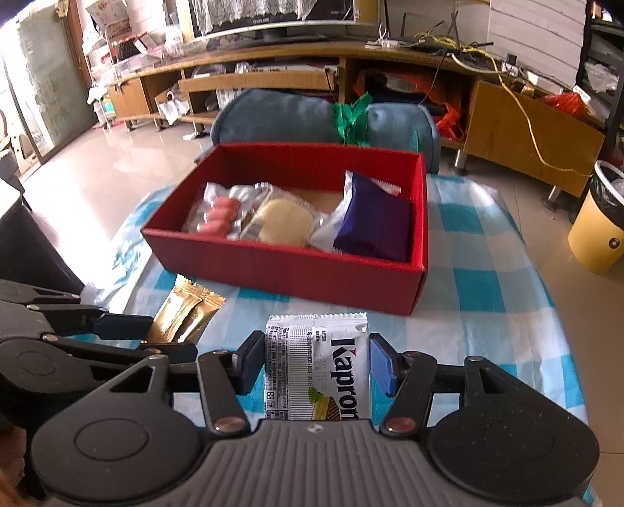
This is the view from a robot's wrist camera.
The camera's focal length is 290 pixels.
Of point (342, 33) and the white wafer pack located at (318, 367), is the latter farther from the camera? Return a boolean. False
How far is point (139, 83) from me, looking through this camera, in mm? 1060 mm
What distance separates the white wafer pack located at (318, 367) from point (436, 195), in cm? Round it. 32 cm
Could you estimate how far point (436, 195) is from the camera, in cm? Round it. 36 cm
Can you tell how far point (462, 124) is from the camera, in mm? 760 mm
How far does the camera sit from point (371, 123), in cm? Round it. 42 cm
